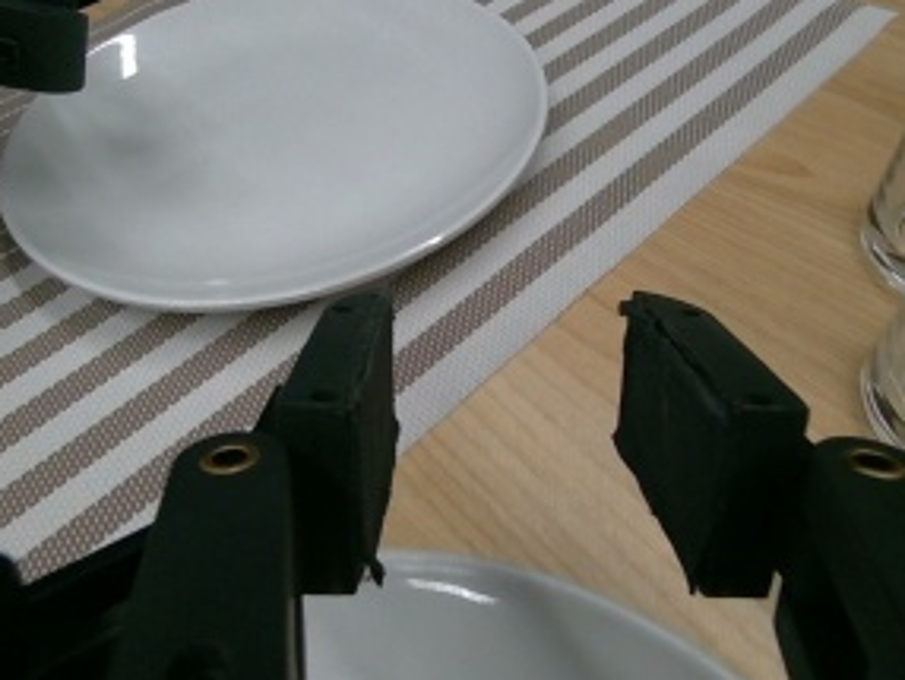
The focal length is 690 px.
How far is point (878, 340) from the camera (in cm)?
17.5
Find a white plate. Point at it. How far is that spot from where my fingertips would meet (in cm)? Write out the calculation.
Where the fingertips would meet: at (508, 366), depth ≈ 11.2 cm
White plate: at (276, 121), depth ≈ 27.2 cm
Ahead = object depth - fingertip depth = 27.2 - 11.2 = 16.0 cm
Right of the fingertips ≈ -7.9 cm
Down from the fingertips ≈ -8.7 cm
Total distance = sqrt(ahead^2 + right^2 + down^2) = sqrt(16.0^2 + (-7.9)^2 + (-8.7)^2) = 19.9 cm
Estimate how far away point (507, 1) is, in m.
0.332
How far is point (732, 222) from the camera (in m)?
0.226
